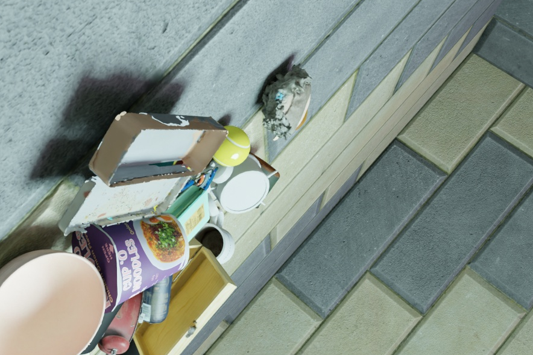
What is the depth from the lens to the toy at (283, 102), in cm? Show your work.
Opposite edges: (289, 67), (286, 136)
True size across the line of sight ≈ 12.0 cm
Apparent size = √((289 - 286)² + (136 - 67)²) = 69 px
Focal length ≈ 550 px
Distance = focal length × true size / apparent size = 550 × 12.0 / 69 = 95.7 cm
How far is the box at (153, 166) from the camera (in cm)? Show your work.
Opposite edges: (60, 229), (227, 132)
True size across the line of sight ≈ 21.9 cm
Apparent size = √((227 - 60)² + (229 - 132)²) = 193 px
Distance = focal length × true size / apparent size = 550 × 21.9 / 193 = 62.4 cm
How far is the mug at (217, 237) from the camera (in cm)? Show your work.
Opposite edges: (203, 225), (233, 254)
True size across the line of sight ≈ 8.9 cm
Apparent size = √((233 - 203)² + (254 - 225)²) = 42 px
Distance = focal length × true size / apparent size = 550 × 8.9 / 42 = 116.5 cm
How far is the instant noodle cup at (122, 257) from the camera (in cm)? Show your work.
Opposite edges: (97, 269), (181, 225)
True size across the line of sight ≈ 12.4 cm
Apparent size = √((181 - 97)² + (269 - 225)²) = 95 px
Distance = focal length × true size / apparent size = 550 × 12.4 / 95 = 71.8 cm
